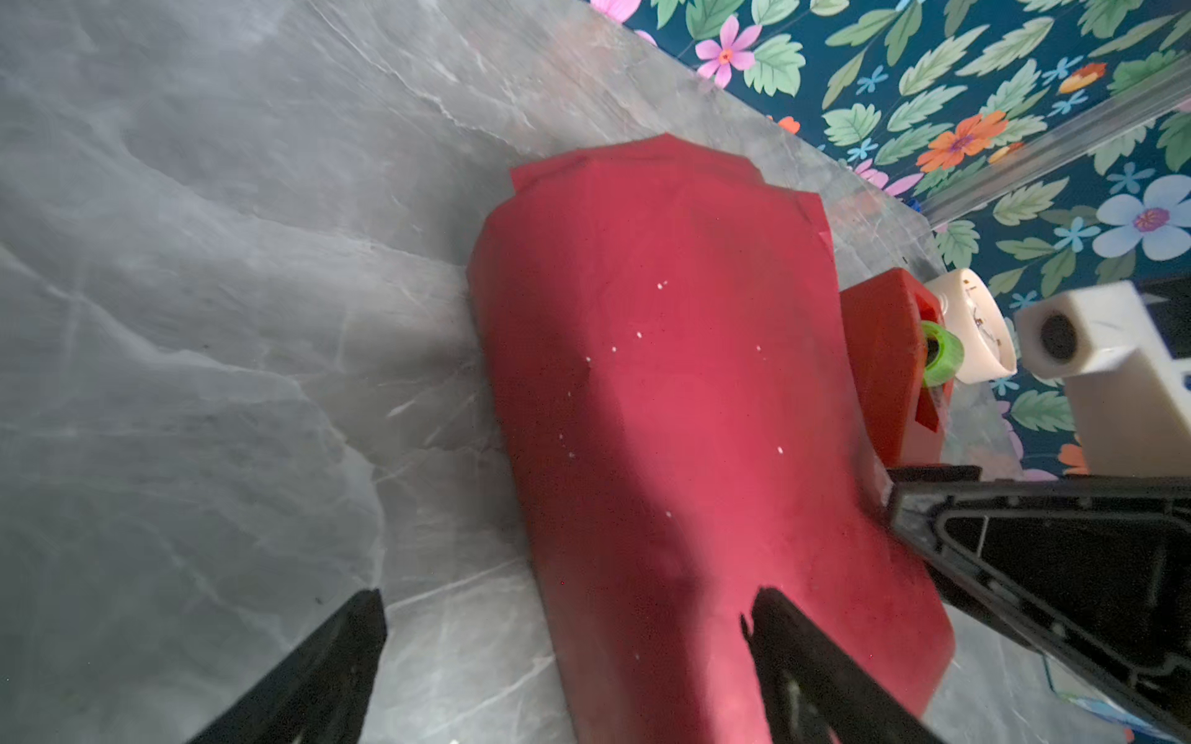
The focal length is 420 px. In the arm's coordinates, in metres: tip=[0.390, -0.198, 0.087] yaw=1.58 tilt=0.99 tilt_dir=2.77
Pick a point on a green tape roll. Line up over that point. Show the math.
Green tape roll: at (945, 347)
Where the gripper would land: (468, 602)
Offset right in the picture ≈ 0.276 m
Offset up in the picture ≈ 0.133 m
Picture right, in the arm's axes = (cos(yaw), sin(yaw)) = (cos(1.58), sin(1.58)) = (-0.009, 1.000)
Picture up, in the arm's axes = (-sin(yaw), cos(yaw)) = (-1.000, -0.009)
Move = offset right × picture right + offset up × picture up = 0.276 × (-0.009, 1.000) + 0.133 × (-1.000, -0.009) = (-0.135, 0.275) m
Target = tip + move = (0.390, -0.198) + (-0.135, 0.275) = (0.255, 0.077) m
Distance to move = √((-0.135)² + 0.275²) = 0.306 m
Lined up before moving (within 0.02 m)? 0.306 ≥ 0.02, so no
